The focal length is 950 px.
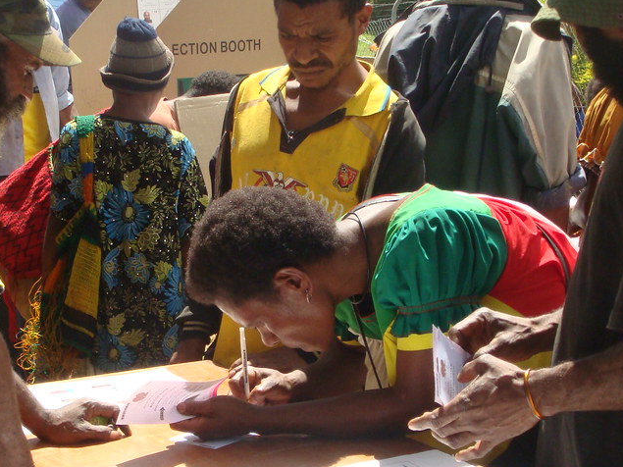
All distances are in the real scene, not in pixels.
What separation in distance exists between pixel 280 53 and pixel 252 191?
367 centimetres

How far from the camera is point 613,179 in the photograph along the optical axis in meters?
1.55

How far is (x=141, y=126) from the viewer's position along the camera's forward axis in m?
3.40

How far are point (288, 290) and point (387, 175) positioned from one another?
79 centimetres

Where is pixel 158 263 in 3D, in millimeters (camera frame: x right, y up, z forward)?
(-545, -106, 3372)

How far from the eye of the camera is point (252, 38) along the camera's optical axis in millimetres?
5691

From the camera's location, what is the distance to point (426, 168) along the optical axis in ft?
11.8

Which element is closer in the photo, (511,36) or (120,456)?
(120,456)

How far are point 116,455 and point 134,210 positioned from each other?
4.52 ft

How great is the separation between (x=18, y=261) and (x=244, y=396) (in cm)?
143

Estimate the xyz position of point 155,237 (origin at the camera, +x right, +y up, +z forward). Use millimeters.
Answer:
(-552, -16, 3357)

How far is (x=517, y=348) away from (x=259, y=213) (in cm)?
65

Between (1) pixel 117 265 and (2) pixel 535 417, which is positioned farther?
(1) pixel 117 265

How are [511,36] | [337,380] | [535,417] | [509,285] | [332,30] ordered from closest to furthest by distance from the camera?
[535,417] → [509,285] → [337,380] → [332,30] → [511,36]

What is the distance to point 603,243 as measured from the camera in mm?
1563

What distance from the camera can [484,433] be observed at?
1608mm

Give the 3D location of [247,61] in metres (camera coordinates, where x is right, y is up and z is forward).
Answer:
(-0.38, 1.02, 5.71)

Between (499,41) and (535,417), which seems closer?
(535,417)

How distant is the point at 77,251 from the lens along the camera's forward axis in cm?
335

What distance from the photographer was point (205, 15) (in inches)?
219

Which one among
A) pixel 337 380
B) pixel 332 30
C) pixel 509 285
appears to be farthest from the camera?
pixel 332 30

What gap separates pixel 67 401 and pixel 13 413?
0.83 meters

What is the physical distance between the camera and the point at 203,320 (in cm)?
308
